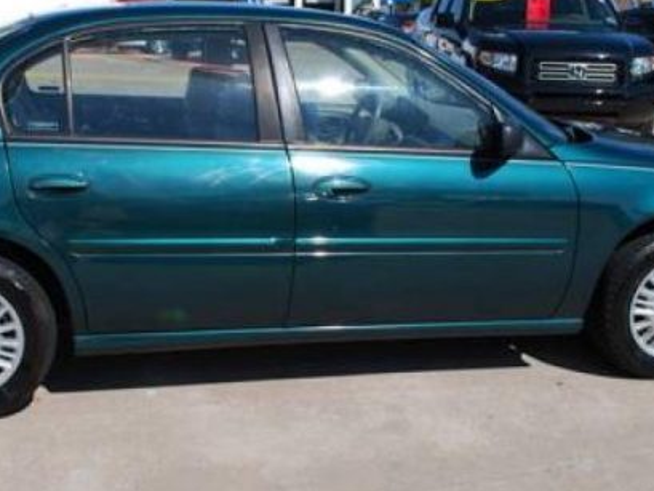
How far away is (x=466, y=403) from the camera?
4.59 metres

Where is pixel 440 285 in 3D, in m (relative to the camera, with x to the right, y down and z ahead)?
(0.47, 0.17, 4.56)

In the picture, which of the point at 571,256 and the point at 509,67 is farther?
the point at 509,67

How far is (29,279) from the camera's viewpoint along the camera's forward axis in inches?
162

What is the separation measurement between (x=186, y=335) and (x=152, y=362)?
2.00ft

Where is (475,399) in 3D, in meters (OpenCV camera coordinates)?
(0.62, 0.64, 4.64)

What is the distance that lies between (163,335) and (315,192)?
832 millimetres

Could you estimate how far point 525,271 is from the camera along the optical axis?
4656 millimetres

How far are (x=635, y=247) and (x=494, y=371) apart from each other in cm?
82

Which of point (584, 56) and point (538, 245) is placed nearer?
point (538, 245)

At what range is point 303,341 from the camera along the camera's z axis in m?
4.53

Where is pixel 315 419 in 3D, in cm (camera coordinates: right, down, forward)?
(-5, 69, 436)

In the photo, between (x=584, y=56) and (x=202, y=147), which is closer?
(x=202, y=147)

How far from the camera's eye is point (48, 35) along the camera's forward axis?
4.23 meters

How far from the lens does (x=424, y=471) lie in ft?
13.0

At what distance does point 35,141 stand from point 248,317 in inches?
42.9

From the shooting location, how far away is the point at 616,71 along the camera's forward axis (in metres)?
10.2

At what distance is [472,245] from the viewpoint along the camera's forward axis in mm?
4544

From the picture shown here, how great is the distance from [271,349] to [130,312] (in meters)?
1.03

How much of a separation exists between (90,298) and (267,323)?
2.39 feet

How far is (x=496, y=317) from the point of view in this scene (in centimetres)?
473
